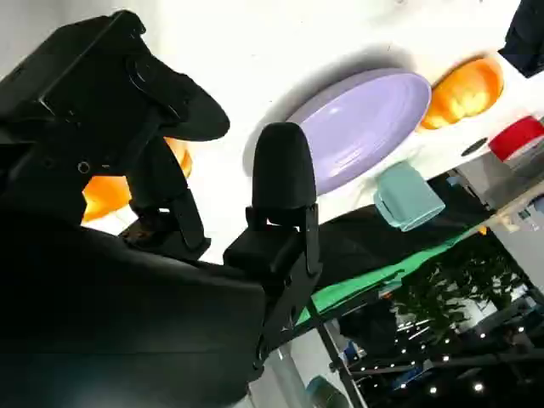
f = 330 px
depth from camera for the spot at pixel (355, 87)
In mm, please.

roughly 258 mm

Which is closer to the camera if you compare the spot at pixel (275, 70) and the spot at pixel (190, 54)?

the spot at pixel (190, 54)

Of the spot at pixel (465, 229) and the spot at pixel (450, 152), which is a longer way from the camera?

the spot at pixel (465, 229)

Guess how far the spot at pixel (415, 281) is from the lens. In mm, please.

roughly 4498 mm

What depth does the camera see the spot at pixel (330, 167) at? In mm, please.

roughly 412 mm

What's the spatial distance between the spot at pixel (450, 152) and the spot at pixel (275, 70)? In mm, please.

roughly 509 mm

